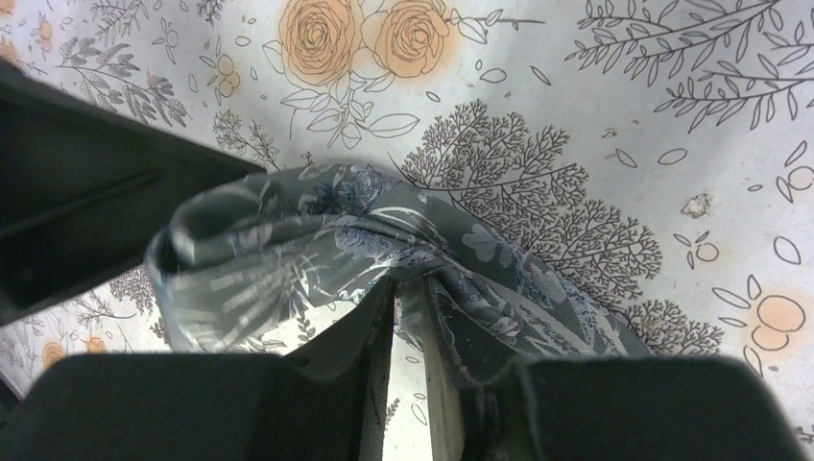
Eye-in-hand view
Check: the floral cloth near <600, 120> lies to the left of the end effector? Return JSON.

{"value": false}

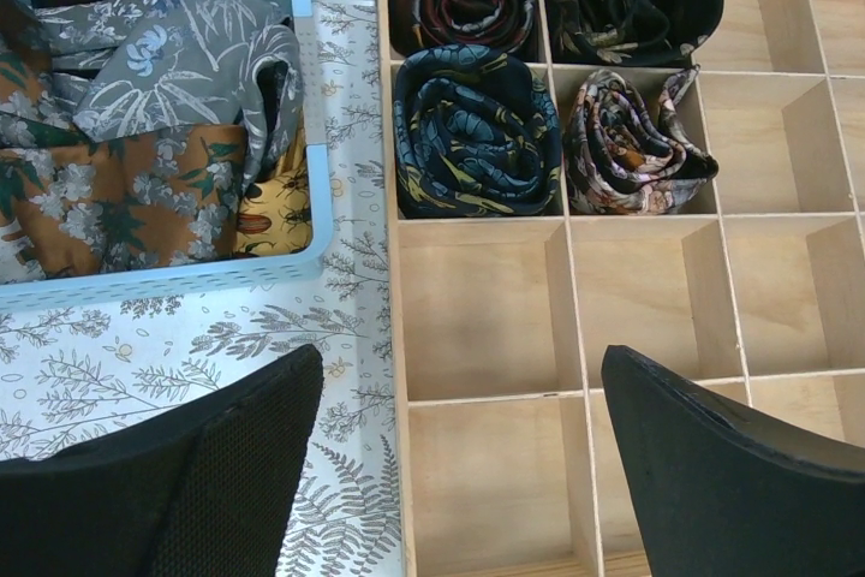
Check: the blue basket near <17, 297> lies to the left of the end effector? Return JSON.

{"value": true}

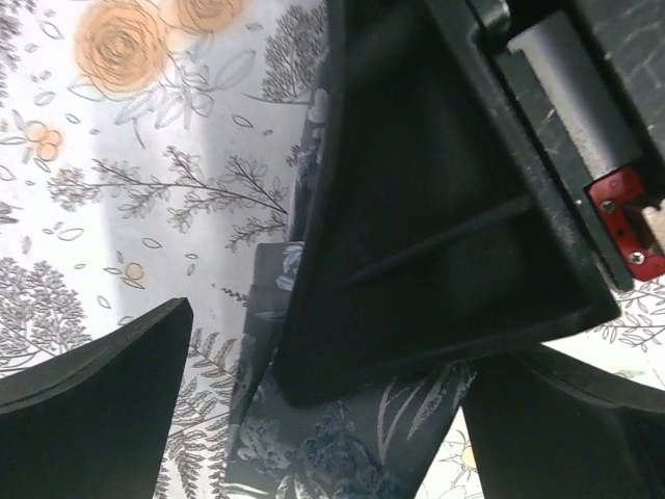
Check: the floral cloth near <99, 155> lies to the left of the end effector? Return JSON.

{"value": true}

